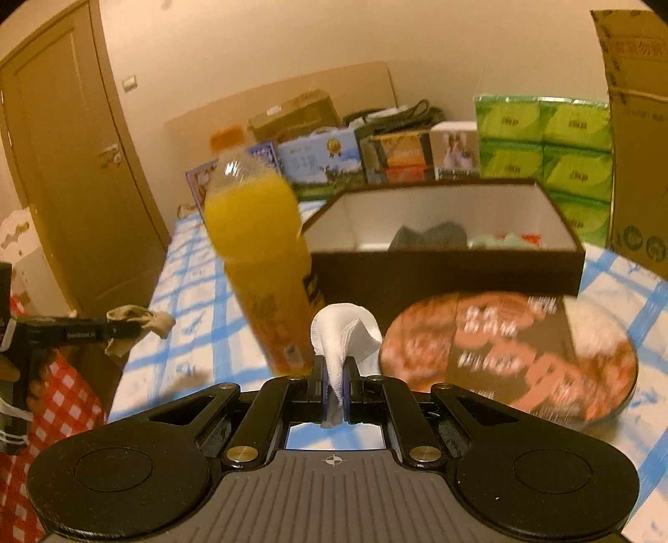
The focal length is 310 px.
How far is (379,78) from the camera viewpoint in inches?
61.81

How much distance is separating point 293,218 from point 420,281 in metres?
0.137

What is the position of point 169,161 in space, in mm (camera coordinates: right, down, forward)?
(-921, -714, 1477)

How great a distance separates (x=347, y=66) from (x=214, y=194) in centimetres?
174.5

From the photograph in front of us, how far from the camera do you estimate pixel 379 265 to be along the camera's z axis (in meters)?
0.309

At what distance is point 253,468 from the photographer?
53 mm

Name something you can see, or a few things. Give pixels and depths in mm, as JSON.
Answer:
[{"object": "white cloth", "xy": [340, 334], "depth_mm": 132}, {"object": "open dark box", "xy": [442, 250], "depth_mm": 274}]

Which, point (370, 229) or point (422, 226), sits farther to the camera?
point (370, 229)

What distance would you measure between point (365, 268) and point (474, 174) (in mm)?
429

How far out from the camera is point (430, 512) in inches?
1.58

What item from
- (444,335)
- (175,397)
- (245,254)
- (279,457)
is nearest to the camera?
(279,457)

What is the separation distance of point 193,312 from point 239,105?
4.515ft

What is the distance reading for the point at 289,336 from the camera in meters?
0.305

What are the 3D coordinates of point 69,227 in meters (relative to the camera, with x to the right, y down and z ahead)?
(-1.618, -0.381, 1.382)

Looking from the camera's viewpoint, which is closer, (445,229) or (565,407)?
(565,407)

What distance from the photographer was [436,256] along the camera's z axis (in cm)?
27.9

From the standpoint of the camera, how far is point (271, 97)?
4.774ft

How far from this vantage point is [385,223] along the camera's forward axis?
549mm
